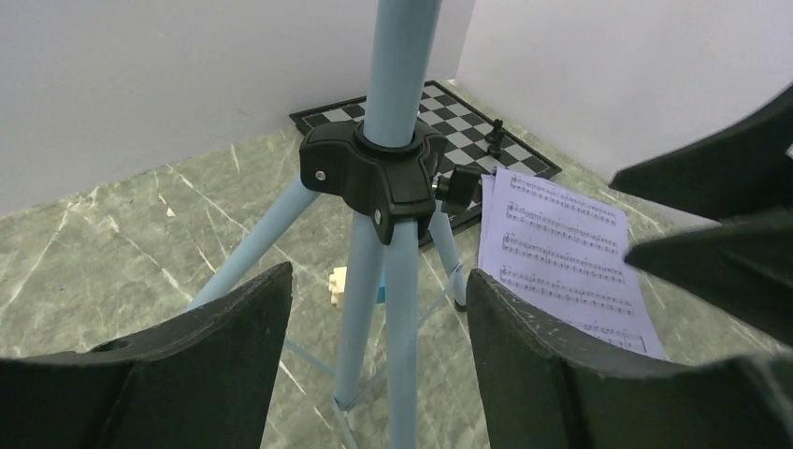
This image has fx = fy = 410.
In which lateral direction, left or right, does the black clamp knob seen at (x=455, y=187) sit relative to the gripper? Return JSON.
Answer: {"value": "right"}
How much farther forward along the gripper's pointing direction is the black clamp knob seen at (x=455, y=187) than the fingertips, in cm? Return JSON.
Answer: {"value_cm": 3.4}
